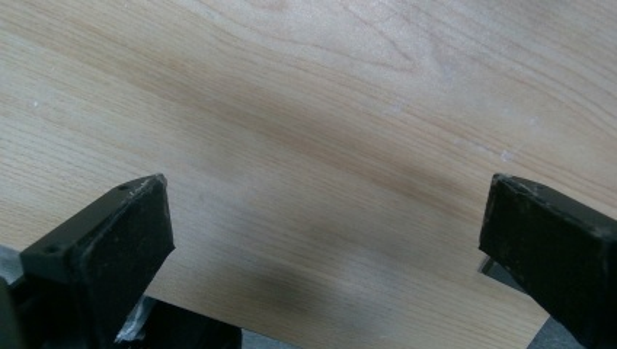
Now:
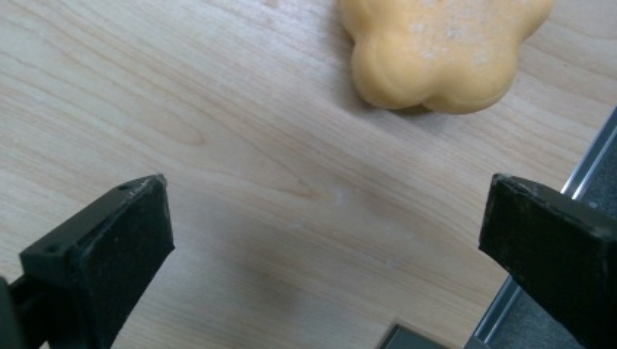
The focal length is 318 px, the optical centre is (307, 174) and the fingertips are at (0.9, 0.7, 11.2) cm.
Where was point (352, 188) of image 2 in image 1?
[463, 58]
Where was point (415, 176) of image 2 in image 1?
[543, 38]
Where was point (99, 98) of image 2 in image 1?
out of view
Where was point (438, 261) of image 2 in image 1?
[566, 151]
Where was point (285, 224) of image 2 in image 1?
[381, 108]
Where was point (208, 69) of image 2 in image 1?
out of view
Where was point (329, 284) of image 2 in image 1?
[431, 183]
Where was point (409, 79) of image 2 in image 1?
out of view
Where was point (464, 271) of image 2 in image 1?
[599, 164]
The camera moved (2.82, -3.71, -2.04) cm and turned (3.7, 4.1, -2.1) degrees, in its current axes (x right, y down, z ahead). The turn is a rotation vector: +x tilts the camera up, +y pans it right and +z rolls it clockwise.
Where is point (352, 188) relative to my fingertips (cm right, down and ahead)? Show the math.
Match in image 1: (463, 58)
Lens distortion: small
Corrected for the turn = (463, 58) rotated by (-3.7, -4.1, 2.1) degrees = (436, 89)
Parallax in y = 89 − 188 = -99 px
Pixels from centre = 89 − 174 = -85 px
Depth = (focal length × move down − pixels from centre × move ahead) ÷ parallax = (318 × (-3.71) − (-85) × (-2.04)) ÷ (-99) = (-1179.78 − 173.4) ÷ (-99) = -1353.18 ÷ (-99) = 13.7 cm
Right of the camera = (x − centre x) × depth ÷ focal length = (352 − 307) × 13.7 ÷ 318 = 1.9 cm
Down from the camera = (y − centre y) × depth ÷ focal length = (188 − 174) × 13.7 ÷ 318 = 0.6 cm
Offset = (right, down, depth) − fingertips = (1.9, 0.6, 13.7) − (0.9, 0.7, 11.2) = (1.0, -0.1, 2.5) cm
Between the fingers? no
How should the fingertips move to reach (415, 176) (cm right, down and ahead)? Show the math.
Match in image 1: (543, 38)
Lens distortion: small
Corrected for the turn = (543, 38) rotated by (-3.7, -4.1, 2.1) degrees = (509, 75)
Parallax in y = 75 − 176 = -101 px
Pixels from centre = 75 − 174 = -99 px
Depth = (focal length × move down − pixels from centre × move ahead) ÷ parallax = (318 × (-3.71) − (-99) × (-2.04)) ÷ (-101) = (-1179.78 − 201.96) ÷ (-101) = -1381.74 ÷ (-101) = 13.7 cm
Right of the camera = (x − centre x) × depth ÷ focal length = (415 − 307) × 13.7 ÷ 318 = 4.7 cm
Down from the camera = (y − centre y) × depth ÷ focal length = (176 − 174) × 13.7 ÷ 318 = 0.1 cm
Offset = (right, down, depth) − fingertips = (4.7, 0.1, 13.7) − (0.9, 0.7, 11.2) = (3.8, -0.6, 2.5) cm
Between the fingers? no
